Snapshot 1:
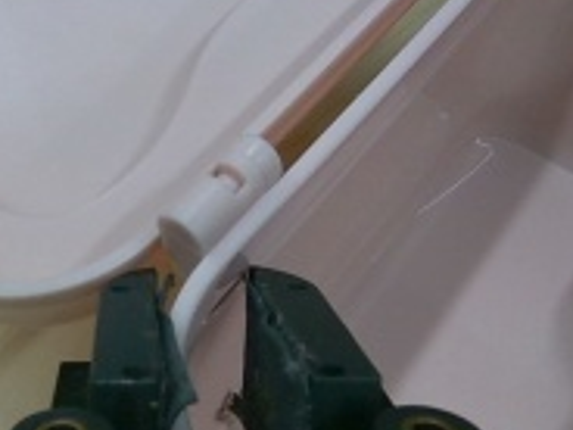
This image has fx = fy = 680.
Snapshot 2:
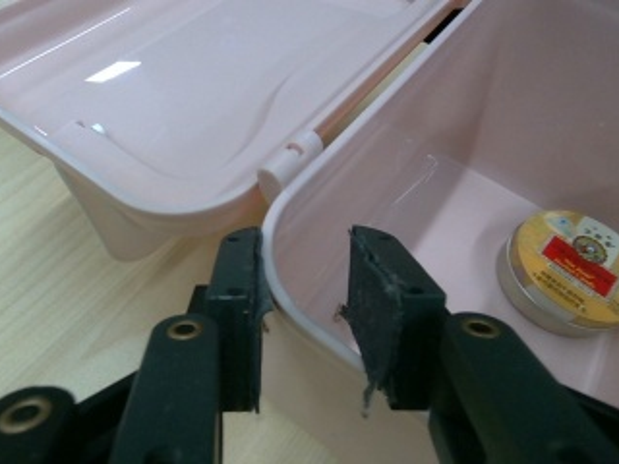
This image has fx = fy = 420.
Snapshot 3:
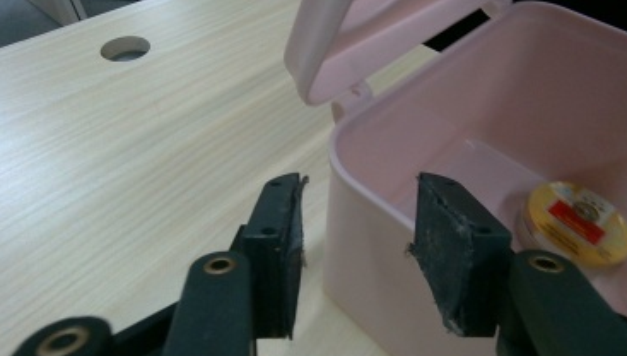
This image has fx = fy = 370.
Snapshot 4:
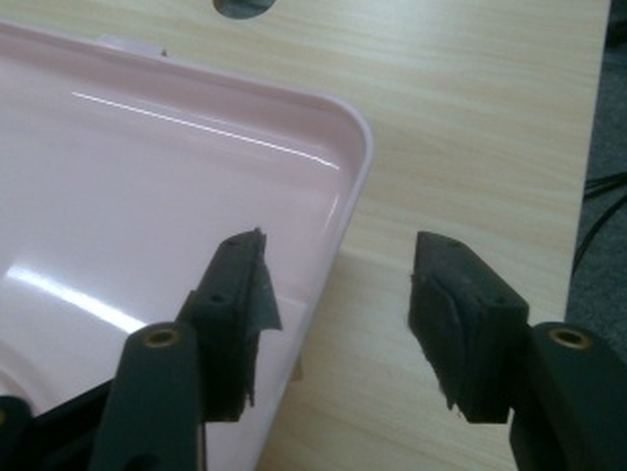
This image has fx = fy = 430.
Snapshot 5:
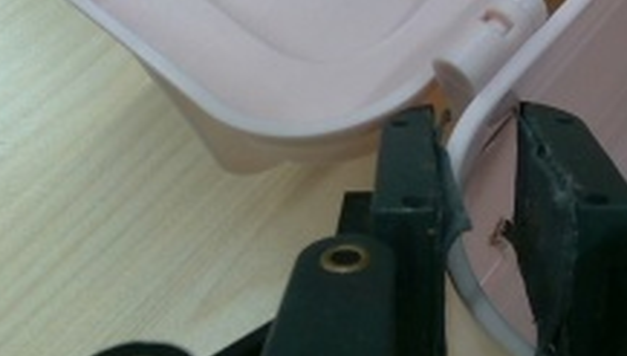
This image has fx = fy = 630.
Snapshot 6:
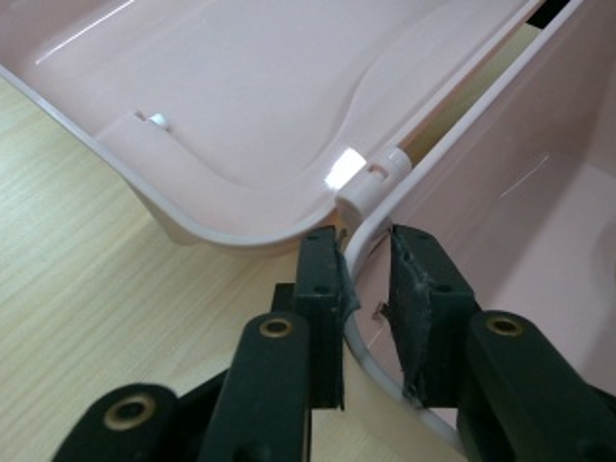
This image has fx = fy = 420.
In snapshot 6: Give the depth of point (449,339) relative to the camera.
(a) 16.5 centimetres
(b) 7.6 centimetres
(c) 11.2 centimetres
b

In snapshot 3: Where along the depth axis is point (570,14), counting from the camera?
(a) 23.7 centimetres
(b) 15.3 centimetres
a

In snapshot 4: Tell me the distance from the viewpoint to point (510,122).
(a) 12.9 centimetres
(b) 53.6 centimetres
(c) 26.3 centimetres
c

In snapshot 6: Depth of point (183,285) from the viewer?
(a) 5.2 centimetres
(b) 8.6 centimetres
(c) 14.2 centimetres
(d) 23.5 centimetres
d

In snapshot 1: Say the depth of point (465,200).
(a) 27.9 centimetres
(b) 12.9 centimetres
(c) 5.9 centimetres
a

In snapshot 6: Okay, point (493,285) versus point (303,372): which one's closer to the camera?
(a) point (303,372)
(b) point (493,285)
a

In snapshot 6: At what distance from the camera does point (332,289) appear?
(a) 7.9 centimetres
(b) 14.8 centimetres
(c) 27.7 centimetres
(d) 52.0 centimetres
a

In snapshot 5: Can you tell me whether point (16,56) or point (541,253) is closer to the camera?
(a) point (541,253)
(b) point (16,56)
a

